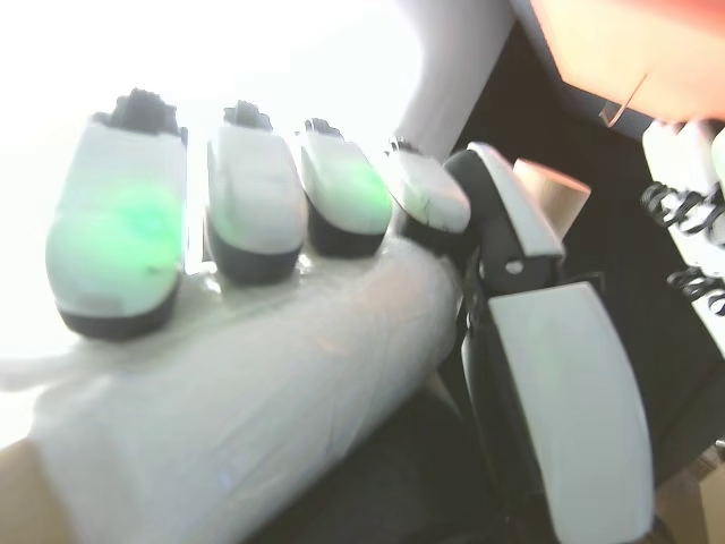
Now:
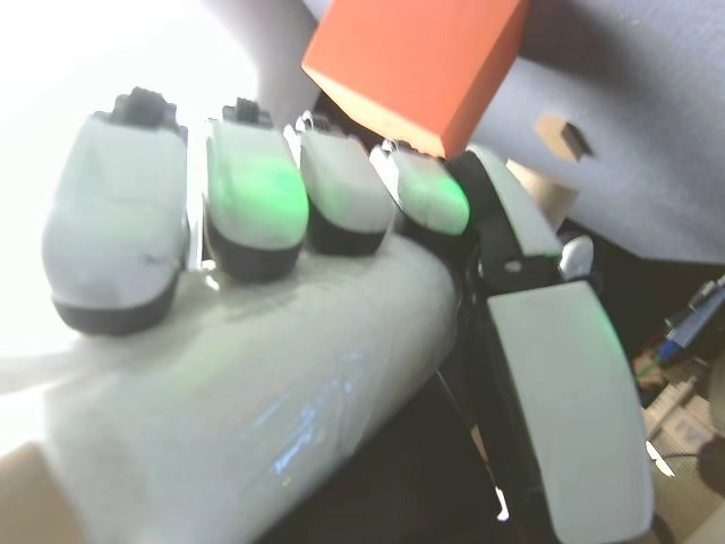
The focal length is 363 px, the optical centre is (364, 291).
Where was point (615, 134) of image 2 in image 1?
out of view
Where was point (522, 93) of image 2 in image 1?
out of view
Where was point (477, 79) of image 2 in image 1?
out of view
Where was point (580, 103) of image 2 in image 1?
out of view
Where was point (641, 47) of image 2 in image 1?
out of view
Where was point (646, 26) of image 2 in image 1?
out of view
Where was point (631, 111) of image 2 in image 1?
out of view
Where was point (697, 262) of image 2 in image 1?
out of view
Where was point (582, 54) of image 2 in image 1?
out of view
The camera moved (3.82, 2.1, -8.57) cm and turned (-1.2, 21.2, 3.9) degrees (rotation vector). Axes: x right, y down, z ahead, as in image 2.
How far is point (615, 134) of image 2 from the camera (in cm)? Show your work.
In image 1: out of view, so can't triangulate
Estimated depth: about 29.3 cm
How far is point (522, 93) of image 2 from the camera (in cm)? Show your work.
In image 1: out of view, so can't triangulate
Estimated depth: about 31.9 cm
